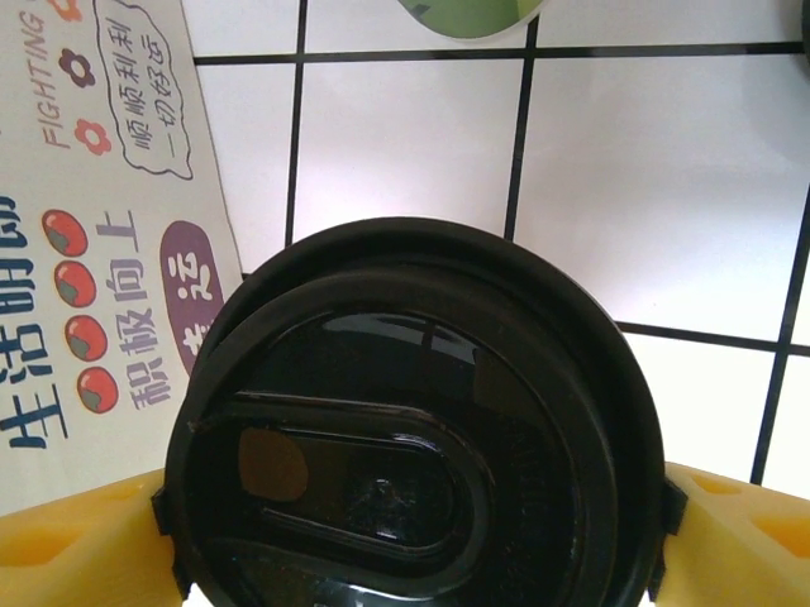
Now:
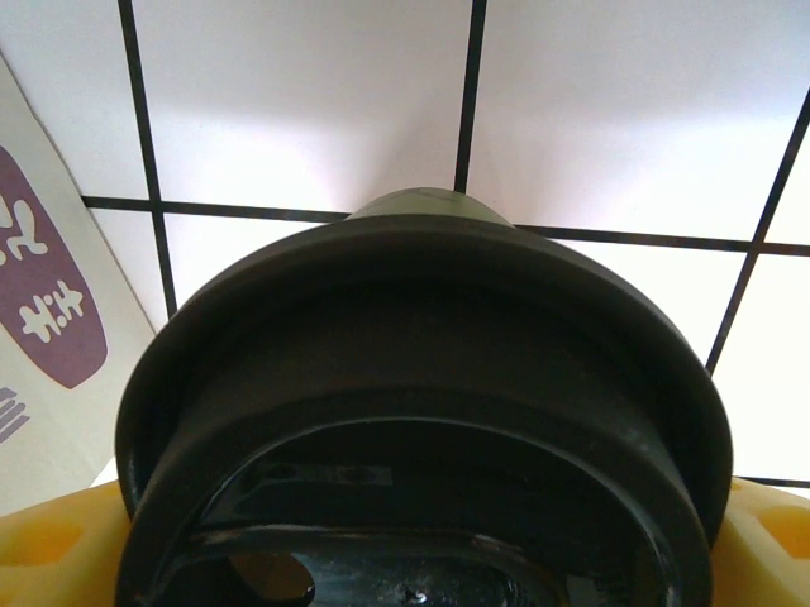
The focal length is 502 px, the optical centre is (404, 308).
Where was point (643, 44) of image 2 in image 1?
[646, 175]
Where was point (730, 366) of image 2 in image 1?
[782, 474]
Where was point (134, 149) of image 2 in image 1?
[280, 243]
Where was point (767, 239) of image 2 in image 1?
[793, 340]
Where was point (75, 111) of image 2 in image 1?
[251, 218]
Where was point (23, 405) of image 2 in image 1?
[169, 387]
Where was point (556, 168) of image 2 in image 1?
[581, 267]
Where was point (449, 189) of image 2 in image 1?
hidden
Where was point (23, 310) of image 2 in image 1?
[187, 330]
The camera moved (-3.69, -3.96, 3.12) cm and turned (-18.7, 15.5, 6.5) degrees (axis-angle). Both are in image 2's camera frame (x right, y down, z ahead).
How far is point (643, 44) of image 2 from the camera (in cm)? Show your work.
In image 1: (646, 175)
Lens distortion: small
Corrected for the turn = (646, 175) rotated by (18.7, -15.5, -6.5) degrees = (491, -25)
Parallax in x = 491 - 643 = -152 px
Pixels from centre = 491 - 404 = 87 px
Depth = (focal length × move right - pixels from centre × move ahead) / parallax = (502 × (-3.69) - 87 × 3.12) / (-152) = (-1852.38 - 271.44) / (-152) = -2123.82 / (-152) = 14.0 cm
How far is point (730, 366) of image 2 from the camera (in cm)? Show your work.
In image 1: (782, 474)
Lens distortion: small
Corrected for the turn = (782, 474) rotated by (18.7, -15.5, -6.5) degrees = (597, 264)
Parallax in x = 597 - 730 = -133 px
Pixels from centre = 597 - 404 = 193 px
Depth = (focal length × move right - pixels from centre × move ahead) / parallax = (502 × (-3.69) - 193 × 3.12) / (-133) = (-1852.38 - 602.16) / (-133) = -2454.54 / (-133) = 18.5 cm
